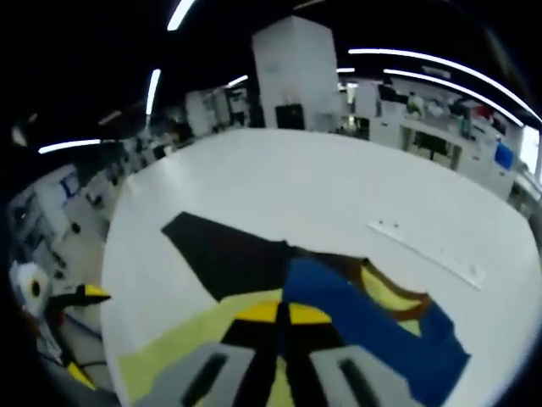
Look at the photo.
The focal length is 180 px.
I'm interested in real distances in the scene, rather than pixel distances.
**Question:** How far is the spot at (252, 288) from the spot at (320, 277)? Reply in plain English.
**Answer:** In the real scene, the spot at (252, 288) and the spot at (320, 277) are separated by 14.8 centimeters, point to point.

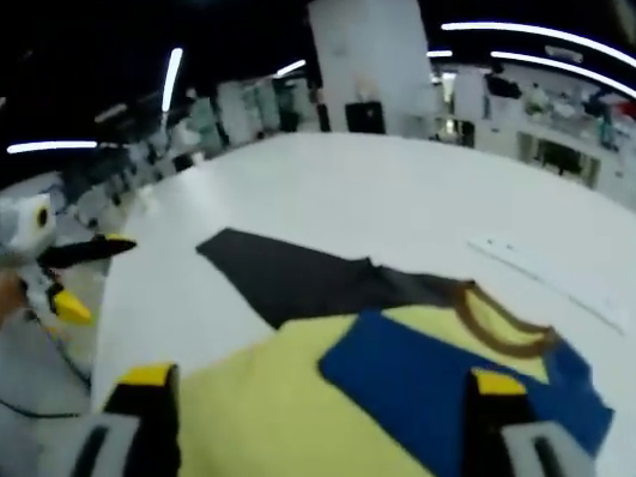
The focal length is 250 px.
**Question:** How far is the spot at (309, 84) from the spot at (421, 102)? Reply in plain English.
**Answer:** In the real scene, the spot at (309, 84) and the spot at (421, 102) are separated by 163.9 centimeters, point to point.

